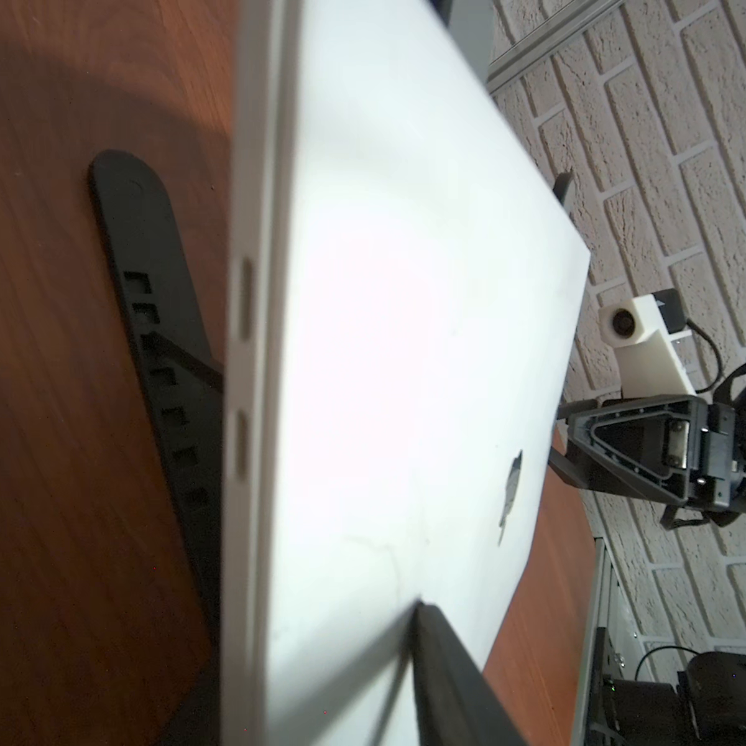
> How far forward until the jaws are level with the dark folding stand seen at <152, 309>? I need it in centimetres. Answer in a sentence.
Along the gripper's pointing direction, the dark folding stand seen at <152, 309> lies ahead of the fingertips by 8.7 centimetres.
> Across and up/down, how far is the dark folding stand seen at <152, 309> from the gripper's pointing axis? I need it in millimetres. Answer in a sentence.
The alignment correction needed for the dark folding stand seen at <152, 309> in the tool frame is 69 millimetres to the left and 42 millimetres up.
